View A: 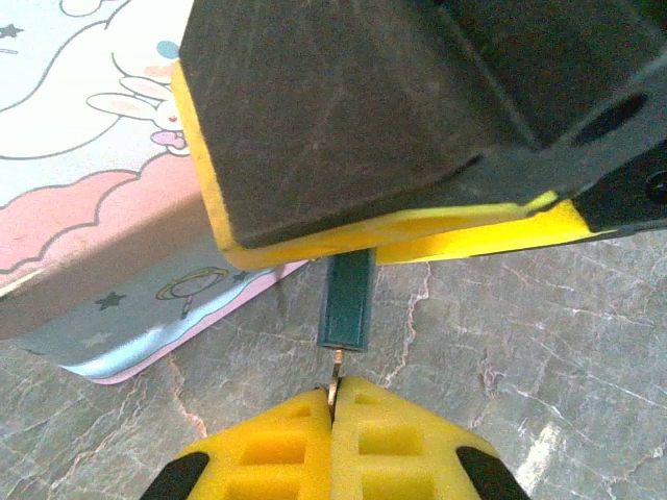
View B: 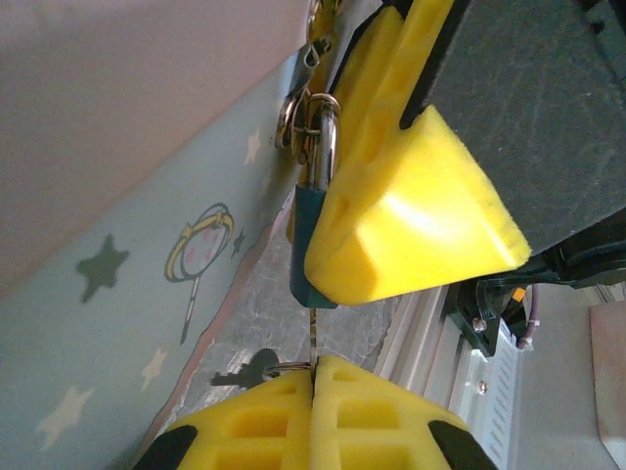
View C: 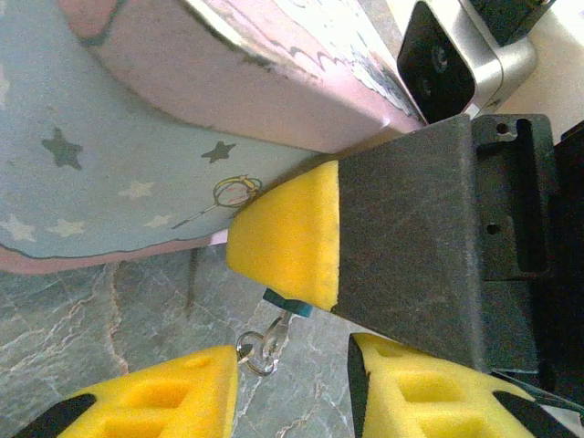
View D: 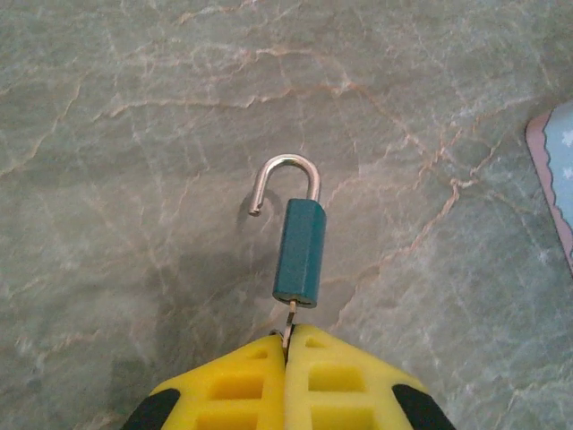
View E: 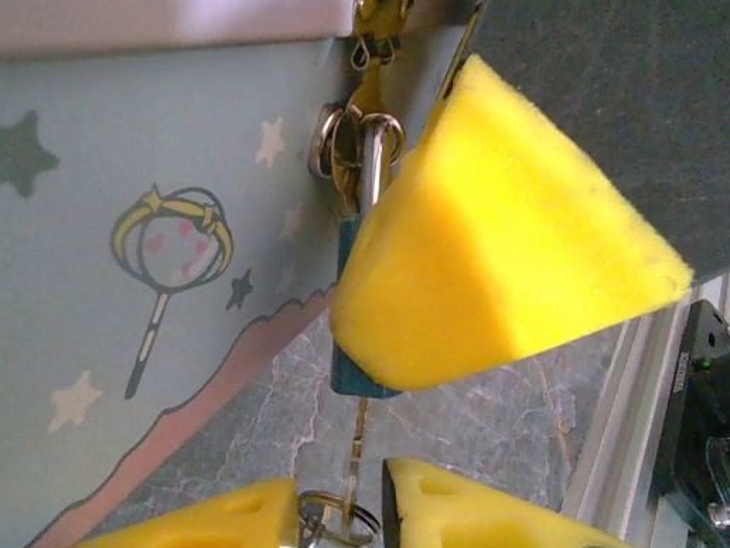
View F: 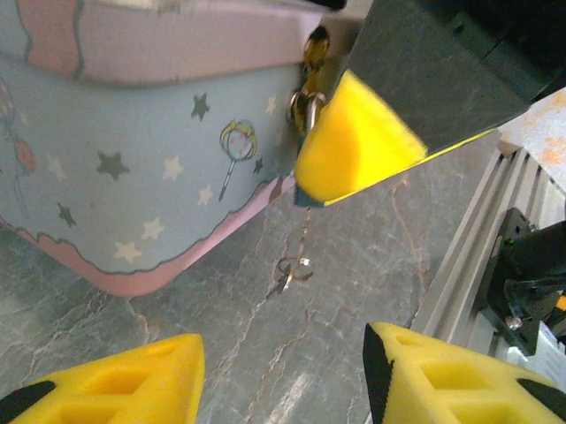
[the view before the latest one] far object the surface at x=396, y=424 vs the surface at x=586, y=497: the surface at x=586, y=497
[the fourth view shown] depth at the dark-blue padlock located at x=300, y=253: 8.9 centimetres
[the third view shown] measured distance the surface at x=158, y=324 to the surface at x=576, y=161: 13.9 centimetres
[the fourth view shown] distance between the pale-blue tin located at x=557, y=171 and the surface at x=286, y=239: 14.6 centimetres
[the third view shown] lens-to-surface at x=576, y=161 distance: 8.3 centimetres
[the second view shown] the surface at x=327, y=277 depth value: 7.2 centimetres
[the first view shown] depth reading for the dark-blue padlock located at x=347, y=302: 9.0 centimetres
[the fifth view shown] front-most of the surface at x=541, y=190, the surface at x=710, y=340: the surface at x=541, y=190
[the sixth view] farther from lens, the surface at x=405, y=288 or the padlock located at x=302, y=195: the surface at x=405, y=288
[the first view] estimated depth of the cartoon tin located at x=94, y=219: 7.8 centimetres
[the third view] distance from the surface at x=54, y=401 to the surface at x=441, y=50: 16.8 centimetres
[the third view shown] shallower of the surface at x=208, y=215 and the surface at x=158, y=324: the surface at x=208, y=215
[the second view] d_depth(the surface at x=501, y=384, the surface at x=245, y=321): 15.7 centimetres
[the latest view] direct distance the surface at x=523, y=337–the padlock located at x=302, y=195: 32.3 centimetres
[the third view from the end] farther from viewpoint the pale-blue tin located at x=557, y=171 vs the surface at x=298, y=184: the pale-blue tin located at x=557, y=171
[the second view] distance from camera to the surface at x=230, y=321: 18.7 centimetres
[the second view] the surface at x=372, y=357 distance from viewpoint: 24.7 centimetres
